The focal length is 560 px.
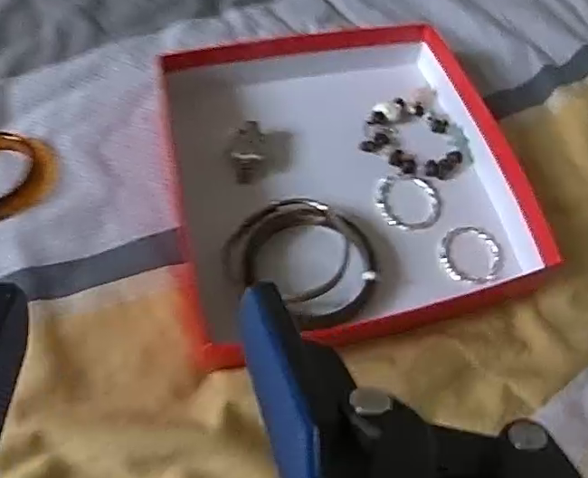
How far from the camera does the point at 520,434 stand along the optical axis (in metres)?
0.083

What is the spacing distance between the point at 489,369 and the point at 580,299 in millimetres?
82

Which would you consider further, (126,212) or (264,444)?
(126,212)

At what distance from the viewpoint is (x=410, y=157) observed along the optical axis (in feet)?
1.190

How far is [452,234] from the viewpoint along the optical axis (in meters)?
0.337

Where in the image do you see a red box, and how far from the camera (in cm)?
[288, 47], 36.9 cm

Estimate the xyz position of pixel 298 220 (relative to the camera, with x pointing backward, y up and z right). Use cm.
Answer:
(-32.8, 1.1, 0.3)

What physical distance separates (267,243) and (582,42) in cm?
36.1

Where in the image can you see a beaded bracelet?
(377, 120)

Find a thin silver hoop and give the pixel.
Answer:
[346, 255]

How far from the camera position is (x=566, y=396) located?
0.277m

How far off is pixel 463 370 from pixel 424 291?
53mm

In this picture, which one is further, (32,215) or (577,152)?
(577,152)

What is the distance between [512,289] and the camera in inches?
11.59

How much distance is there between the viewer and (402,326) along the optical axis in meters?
0.283

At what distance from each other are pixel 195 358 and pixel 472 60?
1.038ft

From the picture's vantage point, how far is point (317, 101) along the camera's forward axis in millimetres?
384

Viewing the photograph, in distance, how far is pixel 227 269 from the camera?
305 millimetres

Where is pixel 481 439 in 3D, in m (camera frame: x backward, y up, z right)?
(-0.086, -0.034, 0.033)

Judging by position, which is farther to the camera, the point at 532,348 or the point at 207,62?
the point at 207,62
